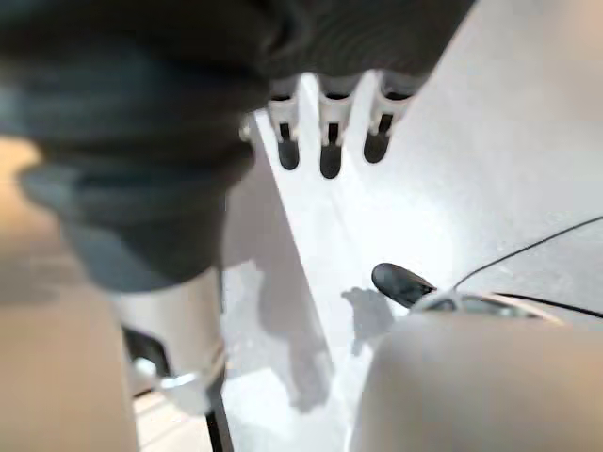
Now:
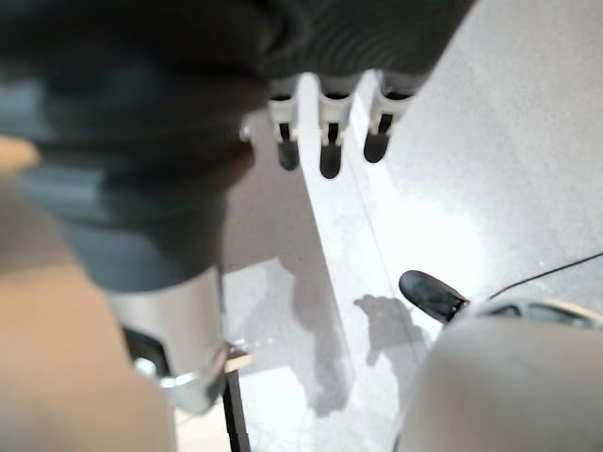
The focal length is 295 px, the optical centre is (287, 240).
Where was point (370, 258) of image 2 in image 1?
[343, 254]
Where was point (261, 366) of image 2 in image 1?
[242, 370]
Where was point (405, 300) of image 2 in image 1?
[379, 292]
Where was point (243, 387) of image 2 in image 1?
[226, 393]
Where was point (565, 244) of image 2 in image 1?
[521, 229]
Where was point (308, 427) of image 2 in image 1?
[291, 426]
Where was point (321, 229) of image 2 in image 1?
[294, 228]
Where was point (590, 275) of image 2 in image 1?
[546, 257]
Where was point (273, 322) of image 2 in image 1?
[252, 324]
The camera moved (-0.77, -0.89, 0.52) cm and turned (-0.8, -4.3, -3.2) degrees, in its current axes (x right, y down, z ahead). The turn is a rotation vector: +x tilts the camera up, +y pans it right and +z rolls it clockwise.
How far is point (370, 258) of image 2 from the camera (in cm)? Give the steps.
Match in image 1: (343, 254)
Lens distortion: small
Without the rotation = (343, 254) rotated by (0.8, 4.3, 3.2) degrees = (365, 254)
Parallax in x = 365 − 370 = -5 px, too small to triangulate
Estimated depth ≈ 63.1 cm
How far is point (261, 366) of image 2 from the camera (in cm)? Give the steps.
Match in image 1: (242, 370)
Lens distortion: small
Without the rotation = (242, 370) rotated by (0.8, 4.3, 3.2) degrees = (258, 362)
Parallax in y = 362 − 366 = -4 px, too small to triangulate
Estimated depth ≈ 64.2 cm
